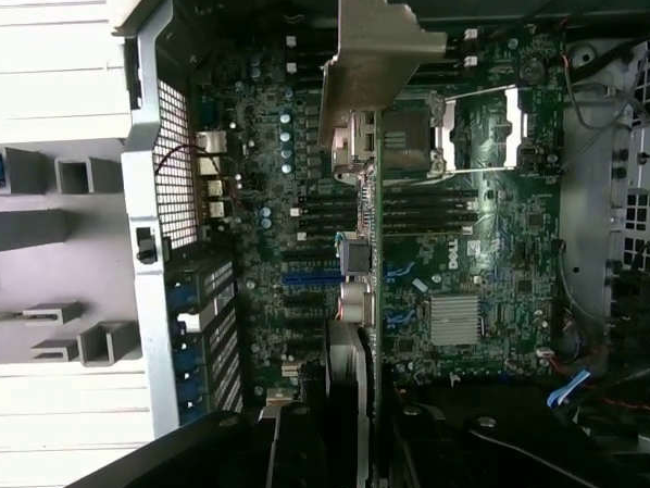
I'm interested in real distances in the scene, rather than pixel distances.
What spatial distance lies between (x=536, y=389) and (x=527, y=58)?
0.28 metres

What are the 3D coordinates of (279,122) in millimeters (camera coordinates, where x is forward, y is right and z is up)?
(363, -38, 103)

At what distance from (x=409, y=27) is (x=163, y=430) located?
0.24 meters

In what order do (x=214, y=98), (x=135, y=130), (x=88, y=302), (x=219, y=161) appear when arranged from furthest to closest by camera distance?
(x=88, y=302), (x=214, y=98), (x=219, y=161), (x=135, y=130)

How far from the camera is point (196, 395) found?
0.911 feet

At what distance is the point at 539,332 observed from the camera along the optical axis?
15.08 inches

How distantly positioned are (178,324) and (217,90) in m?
0.20

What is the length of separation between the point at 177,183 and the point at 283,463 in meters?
0.26

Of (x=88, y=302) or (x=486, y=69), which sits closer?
(x=486, y=69)

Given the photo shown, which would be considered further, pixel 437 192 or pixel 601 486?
pixel 437 192

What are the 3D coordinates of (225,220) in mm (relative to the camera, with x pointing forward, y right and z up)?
(370, -86, 21)

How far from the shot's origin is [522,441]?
92 millimetres

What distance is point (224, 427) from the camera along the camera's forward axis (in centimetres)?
9.6

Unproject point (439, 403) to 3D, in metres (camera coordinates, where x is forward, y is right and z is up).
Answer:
(0.344, 0.093, -0.130)

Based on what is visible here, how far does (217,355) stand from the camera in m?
0.31

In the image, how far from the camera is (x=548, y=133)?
363 millimetres

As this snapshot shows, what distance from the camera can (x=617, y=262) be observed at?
38.6 cm

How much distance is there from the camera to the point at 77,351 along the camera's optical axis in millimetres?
392

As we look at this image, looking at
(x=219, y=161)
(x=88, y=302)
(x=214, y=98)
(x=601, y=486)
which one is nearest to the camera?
(x=601, y=486)

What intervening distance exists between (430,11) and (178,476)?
35.4cm

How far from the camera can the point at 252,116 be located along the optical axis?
36.3cm

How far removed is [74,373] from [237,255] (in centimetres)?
20.9
